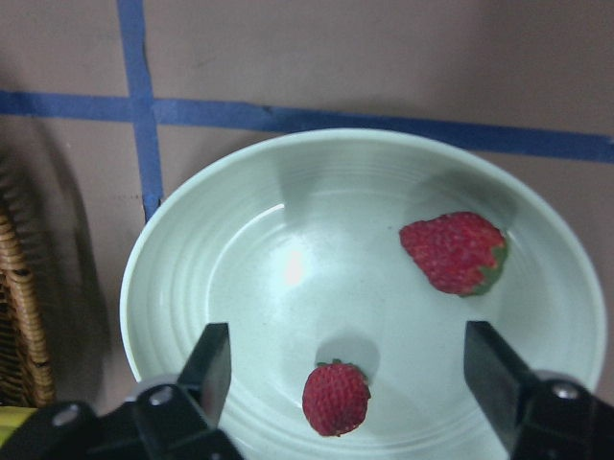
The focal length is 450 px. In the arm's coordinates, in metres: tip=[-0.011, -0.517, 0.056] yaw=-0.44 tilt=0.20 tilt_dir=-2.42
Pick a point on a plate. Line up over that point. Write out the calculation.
Plate: at (275, 243)
Where the gripper would land: (349, 286)
Offset right in the picture ≈ -0.030 m
Offset up in the picture ≈ 0.020 m
Picture right, in the arm's axes = (cos(yaw), sin(yaw)) = (cos(-0.44), sin(-0.44)) = (0.905, -0.426)
Picture up, in the arm's axes = (-sin(yaw), cos(yaw)) = (0.426, 0.905)
Move = offset right × picture right + offset up × picture up = -0.030 × (0.905, -0.426) + 0.020 × (0.426, 0.905) = (-0.019, 0.031) m
Target = tip + move = (-0.011, -0.517) + (-0.019, 0.031) = (-0.030, -0.486) m
Distance to move = √((-0.019)² + 0.031²) = 0.036 m
Already lined up (within 0.02 m)? 0.036 ≥ 0.02, so no
